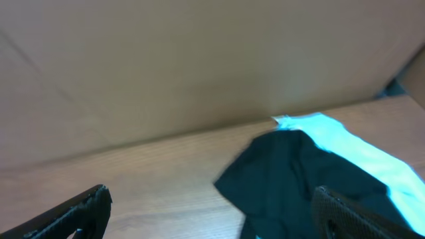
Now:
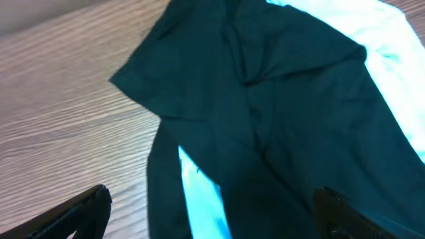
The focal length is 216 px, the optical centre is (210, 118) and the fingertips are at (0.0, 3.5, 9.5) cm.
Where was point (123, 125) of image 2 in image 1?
[217, 216]
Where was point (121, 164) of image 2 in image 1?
out of view
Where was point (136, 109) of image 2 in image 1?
[227, 206]
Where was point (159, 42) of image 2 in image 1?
[247, 163]
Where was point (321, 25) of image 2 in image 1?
[355, 167]
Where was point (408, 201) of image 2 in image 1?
out of view
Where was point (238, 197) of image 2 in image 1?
out of view
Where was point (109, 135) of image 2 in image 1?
[206, 222]
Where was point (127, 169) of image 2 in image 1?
out of view
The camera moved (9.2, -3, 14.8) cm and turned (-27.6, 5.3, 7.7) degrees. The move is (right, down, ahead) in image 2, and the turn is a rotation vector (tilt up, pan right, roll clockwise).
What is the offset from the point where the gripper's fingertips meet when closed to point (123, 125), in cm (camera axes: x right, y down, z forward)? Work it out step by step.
Match in image 1: (217, 216)
Lens distortion: small
Without the rotation = (217, 216) rotated by (27.6, -5.3, -7.7) degrees = (202, 106)
Disparity in x = 202 - 123 = 79 px
Pixels from centre = 202 - 210 = -8 px
Depth = (focal length * move right - pixels from centre * move ahead) / disparity = (216 * 9.2 - (-8) * 14.8) / 79 = (1987.2 - (-118.4)) / 79 = 2105.6 / 79 = 26.7 cm
Right of the camera = (x - centre x) * depth / focal length = (123 - 210) * 26.7 / 216 = -10.8 cm
Down from the camera = (y - centre y) * depth / focal length = (125 - 118) * 26.7 / 216 = 0.9 cm
From the fingertips = (right, down, depth) - fingertips = (-10.8, 0.9, 26.7) - (0.0, 3.5, 9.5) = (-10.8, -2.6, 17.2) cm
Between the fingers? no
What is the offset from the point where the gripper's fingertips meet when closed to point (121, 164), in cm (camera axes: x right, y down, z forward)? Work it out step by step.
Match in image 1: out of view, so can't triangulate
Depth by eye ~ 25.6 cm
Right of the camera = (x - centre x) * depth / focal length = (121 - 210) * 25.6 / 216 = -10.5 cm
Down from the camera = (y - centre y) * depth / focal length = (164 - 118) * 25.6 / 216 = 5.5 cm
From the fingertips = (right, down, depth) - fingertips = (-10.5, 5.5, 25.6) - (0.0, 3.5, 9.5) = (-10.5, 2.0, 16.1) cm
Between the fingers? no
